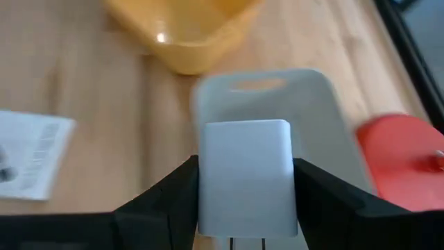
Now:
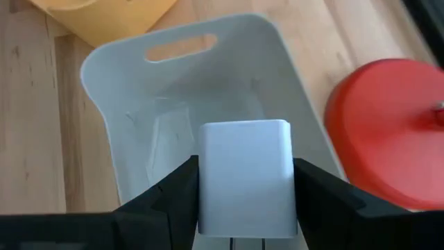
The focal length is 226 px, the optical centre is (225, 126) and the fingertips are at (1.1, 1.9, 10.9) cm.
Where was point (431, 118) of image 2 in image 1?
[429, 164]
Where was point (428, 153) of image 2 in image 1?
[428, 191]
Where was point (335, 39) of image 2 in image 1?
[355, 93]
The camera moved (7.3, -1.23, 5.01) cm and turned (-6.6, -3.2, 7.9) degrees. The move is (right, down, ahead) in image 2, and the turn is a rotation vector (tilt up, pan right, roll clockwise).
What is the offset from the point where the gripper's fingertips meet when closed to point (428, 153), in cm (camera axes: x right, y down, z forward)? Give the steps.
Match in image 1: (428, 191)
Lens distortion: small
With the camera's turn undone = (428, 191) rotated by (6.6, 3.2, -7.9) degrees = (453, 136)
Shift in x = 453 - 428 = 25 px
Pixels from centre = 453 - 225 = 228 px
Depth = (focal length × move right - pixels from centre × move ahead) / shift = (226 × 7.3 - 228 × 5.01) / 25 = (1649.8 - 1142.28) / 25 = 507.52 / 25 = 20.3 cm
Right of the camera ≈ 18.4 cm
Down from the camera ≈ 2.5 cm
From the fingertips = (right, down, depth) - fingertips = (18.4, 2.5, 20.3) - (1.1, 1.9, 10.9) = (17.3, 0.6, 9.4) cm
If I closed now, would that point be between the fingertips? no
